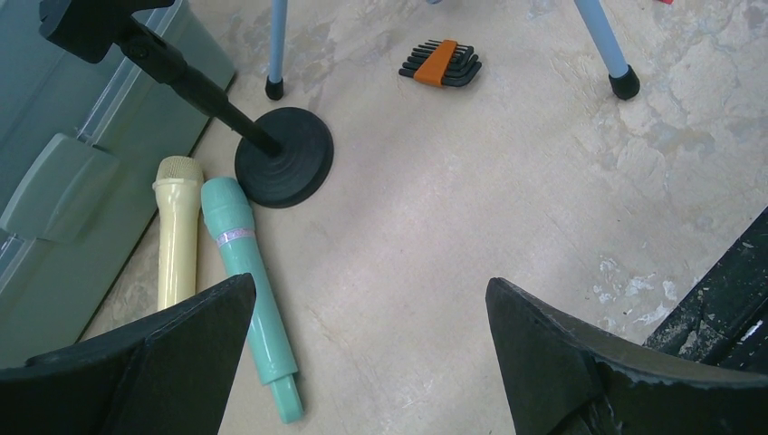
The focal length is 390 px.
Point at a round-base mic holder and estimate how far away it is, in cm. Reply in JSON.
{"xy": [283, 169], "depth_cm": 39.0}
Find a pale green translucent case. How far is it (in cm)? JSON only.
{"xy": [72, 181], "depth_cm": 33.0}
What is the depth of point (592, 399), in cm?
7.3
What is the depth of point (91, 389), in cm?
6.6
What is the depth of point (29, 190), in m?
0.307
